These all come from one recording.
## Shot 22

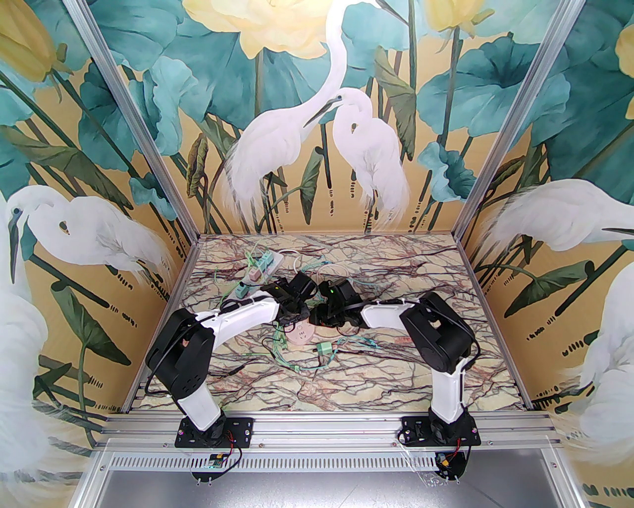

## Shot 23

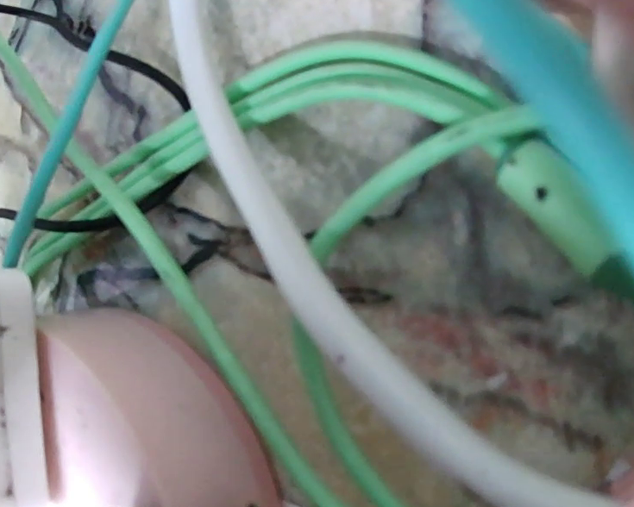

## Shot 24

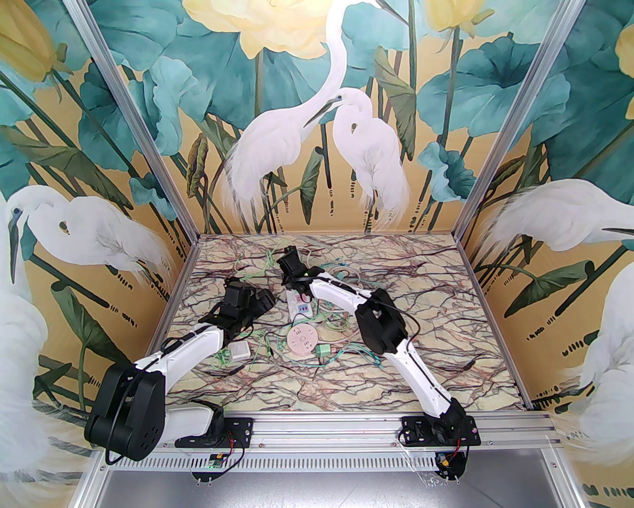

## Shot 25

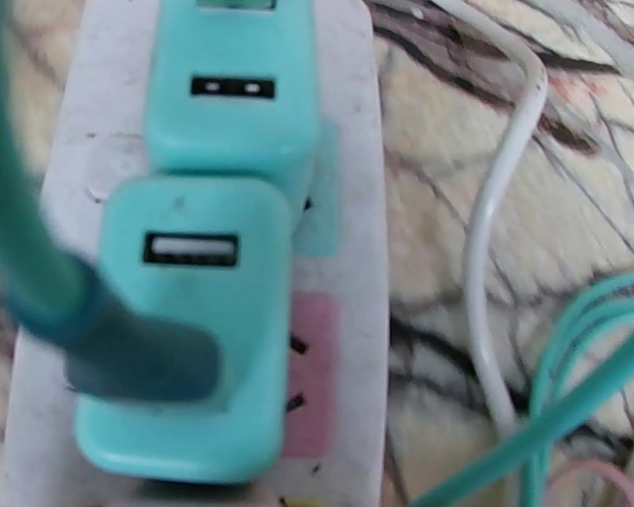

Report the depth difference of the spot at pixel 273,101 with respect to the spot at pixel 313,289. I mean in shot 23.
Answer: roughly 2.6 cm
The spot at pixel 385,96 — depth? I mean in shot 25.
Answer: roughly 17.6 cm
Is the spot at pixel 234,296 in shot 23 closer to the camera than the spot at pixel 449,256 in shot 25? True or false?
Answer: true
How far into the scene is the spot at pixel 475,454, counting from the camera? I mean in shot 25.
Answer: roughly 14.6 cm
